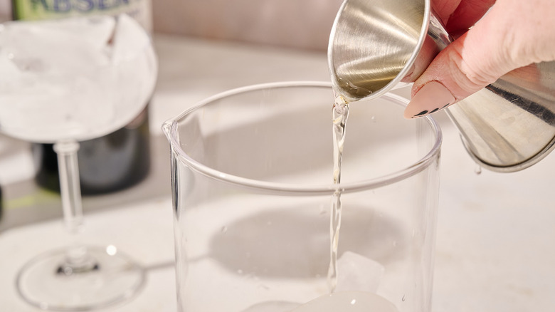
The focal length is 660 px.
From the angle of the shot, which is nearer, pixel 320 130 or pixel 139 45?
pixel 320 130

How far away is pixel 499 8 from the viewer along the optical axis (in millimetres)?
327

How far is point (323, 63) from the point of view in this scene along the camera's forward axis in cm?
101

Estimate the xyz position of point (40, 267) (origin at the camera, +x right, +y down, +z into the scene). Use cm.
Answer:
(-21, 10, 58)

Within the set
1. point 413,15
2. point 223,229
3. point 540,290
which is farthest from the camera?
point 540,290

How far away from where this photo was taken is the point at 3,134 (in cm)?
78

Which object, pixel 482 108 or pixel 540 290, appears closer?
pixel 482 108

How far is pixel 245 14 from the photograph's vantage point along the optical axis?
3.46 feet

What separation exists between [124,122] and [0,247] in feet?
0.56

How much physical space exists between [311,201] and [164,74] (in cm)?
71

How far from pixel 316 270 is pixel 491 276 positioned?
300 mm

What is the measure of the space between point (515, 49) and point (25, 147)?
60 centimetres

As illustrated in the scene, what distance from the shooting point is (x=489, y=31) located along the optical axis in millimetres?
330

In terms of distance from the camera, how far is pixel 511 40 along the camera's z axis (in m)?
0.32

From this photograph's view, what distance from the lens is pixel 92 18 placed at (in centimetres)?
59

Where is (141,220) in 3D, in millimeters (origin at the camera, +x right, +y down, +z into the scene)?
(-131, 62, 635)

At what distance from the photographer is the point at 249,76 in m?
0.96

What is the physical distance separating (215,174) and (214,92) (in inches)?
24.6

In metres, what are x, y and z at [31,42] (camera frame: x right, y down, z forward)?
(-0.21, -0.10, 0.56)

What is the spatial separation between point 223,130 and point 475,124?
0.52 feet

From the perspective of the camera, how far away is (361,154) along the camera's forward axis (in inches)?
15.9

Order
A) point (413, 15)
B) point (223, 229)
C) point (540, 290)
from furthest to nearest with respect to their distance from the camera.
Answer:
point (540, 290) > point (413, 15) > point (223, 229)

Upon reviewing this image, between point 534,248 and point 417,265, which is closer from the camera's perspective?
point 417,265
